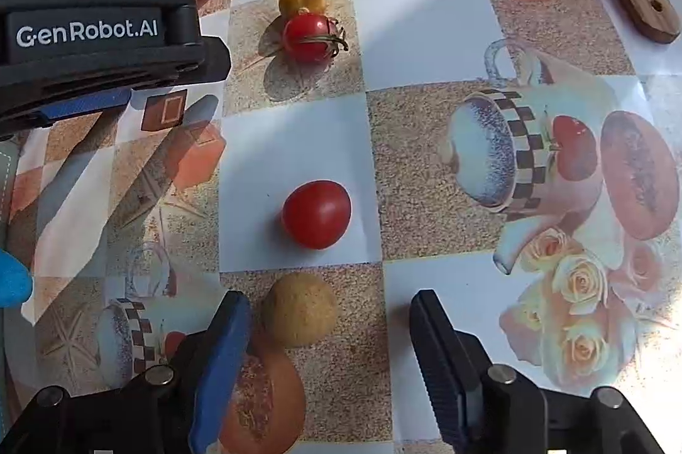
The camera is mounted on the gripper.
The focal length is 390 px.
- What gripper opening do I need for the small tan fruit?
- Looks like 2.5 cm.
- Could you estimate how far the small tan fruit is from the camera?
- Its depth is about 11.5 cm.
